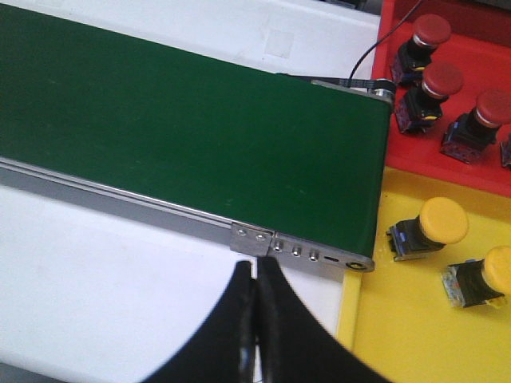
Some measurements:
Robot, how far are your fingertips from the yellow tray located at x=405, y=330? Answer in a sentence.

Distance from the claw tips to the yellow tray located at x=405, y=330 is estimated at 277 mm.

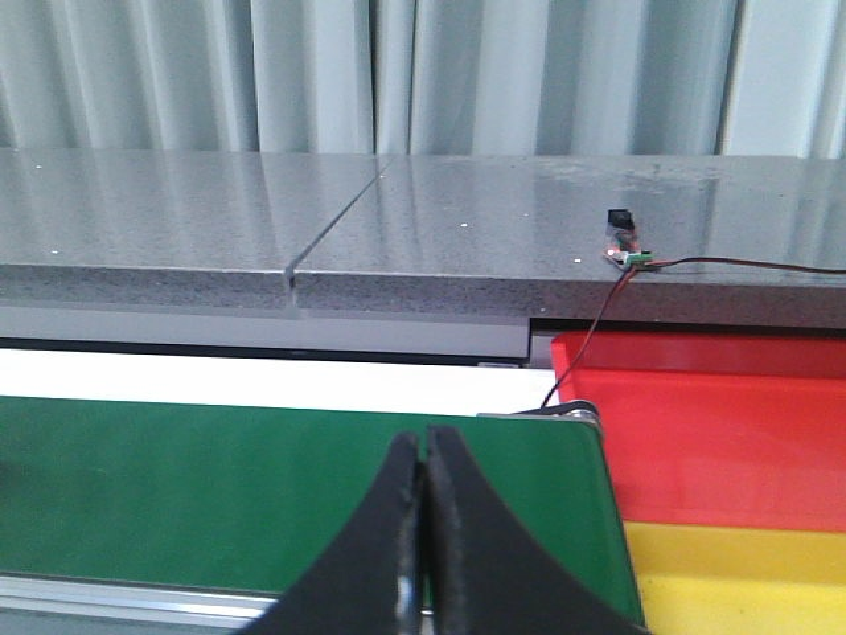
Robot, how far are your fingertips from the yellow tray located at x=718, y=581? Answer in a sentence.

Distance from the claw tips to the yellow tray located at x=718, y=581 is estimated at 337 mm.

